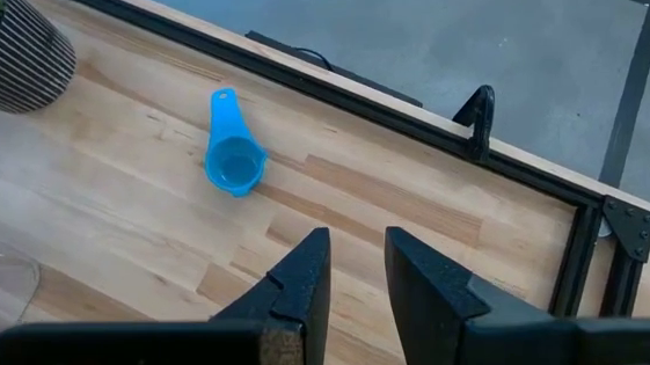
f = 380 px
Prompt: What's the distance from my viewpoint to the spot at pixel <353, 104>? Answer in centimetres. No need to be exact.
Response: 47 centimetres

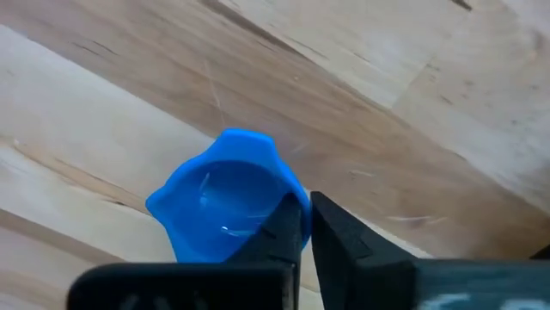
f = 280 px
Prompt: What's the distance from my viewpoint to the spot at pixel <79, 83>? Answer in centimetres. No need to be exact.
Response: 10 centimetres

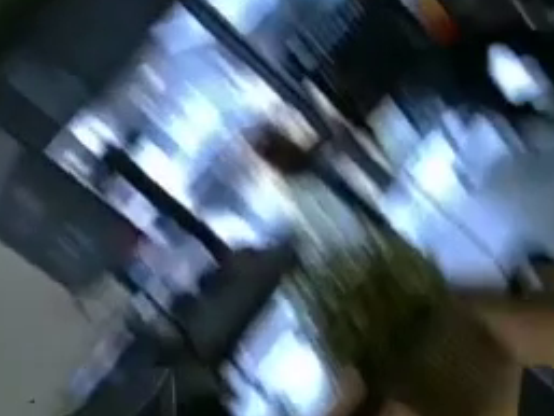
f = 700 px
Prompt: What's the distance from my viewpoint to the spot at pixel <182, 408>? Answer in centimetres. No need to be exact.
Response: 67 centimetres

